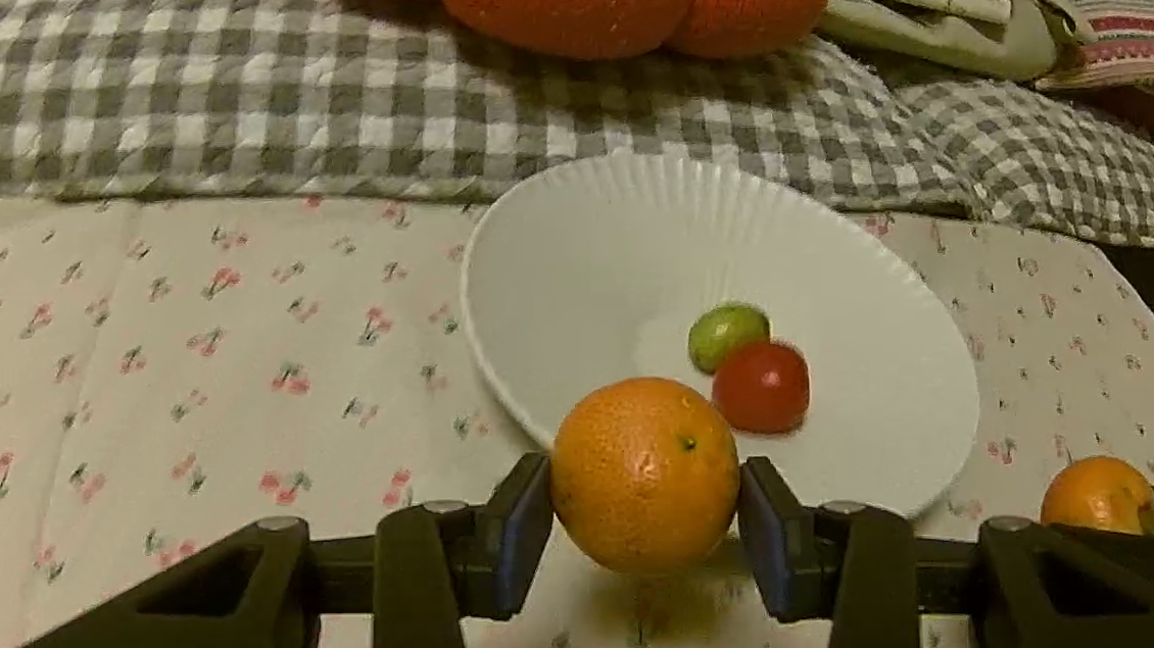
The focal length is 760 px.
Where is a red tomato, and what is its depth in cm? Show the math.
Position in the image: (761, 384)
Edge pixels: (712, 387), (809, 387)
Span in pixels = 809 − 712 = 97 px
Physical span ≈ 3.7 cm
Distance from the camera = focal length × physical span ÷ span in pixels = 760 × 3.7 ÷ 97 = 29.0 cm
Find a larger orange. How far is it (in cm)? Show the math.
Position in the image: (642, 466)
Edge pixels: (644, 378), (644, 574)
Span in pixels = 574 − 378 = 196 px
Physical span ≈ 3.9 cm
Distance from the camera = focal length × physical span ÷ span in pixels = 760 × 3.9 ÷ 196 = 15.1 cm
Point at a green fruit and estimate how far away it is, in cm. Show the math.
Position in the image: (721, 329)
Edge pixels: (689, 354), (761, 311)
Span in pixels = √((761 − 689)² + (354 − 311)²) = 84 px
Physical span ≈ 3.4 cm
Distance from the camera = focal length × physical span ÷ span in pixels = 760 × 3.4 ÷ 84 = 30.8 cm
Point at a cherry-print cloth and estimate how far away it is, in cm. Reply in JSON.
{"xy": [75, 398], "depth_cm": 22.3}
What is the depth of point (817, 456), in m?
0.279
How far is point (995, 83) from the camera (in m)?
0.603
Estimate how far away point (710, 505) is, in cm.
14.0
